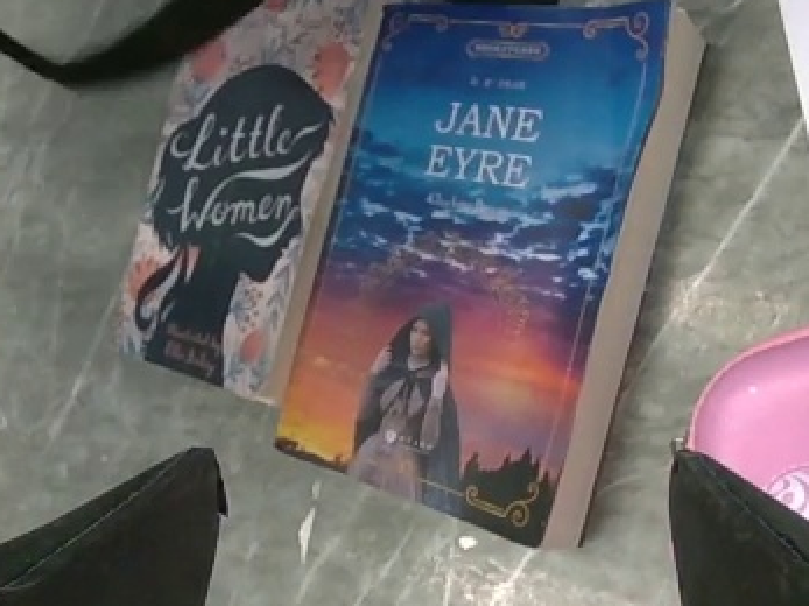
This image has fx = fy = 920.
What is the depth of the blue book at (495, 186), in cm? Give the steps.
Actual size ≈ 20.6 cm
Endpoints: (416, 498), (541, 8)
Apparent size = √((541 − 416)² + (498 − 8)²) = 506 px
Depth = focal length × actual size ÷ apparent size = 920 × 20.6 ÷ 506 = 37.5 cm
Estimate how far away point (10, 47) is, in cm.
59.4
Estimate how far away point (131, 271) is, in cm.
48.3
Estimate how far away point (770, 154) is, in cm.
34.9
